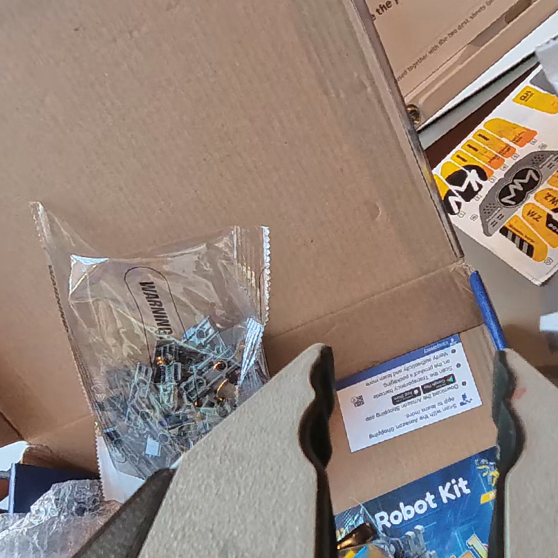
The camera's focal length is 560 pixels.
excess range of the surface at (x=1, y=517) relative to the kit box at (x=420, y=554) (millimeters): 78
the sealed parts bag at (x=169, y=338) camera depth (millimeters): 306
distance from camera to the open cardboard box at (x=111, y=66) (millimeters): 312
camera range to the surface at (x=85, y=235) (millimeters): 345
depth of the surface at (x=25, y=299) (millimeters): 367
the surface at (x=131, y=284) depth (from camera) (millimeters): 291
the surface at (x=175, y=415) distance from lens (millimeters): 312
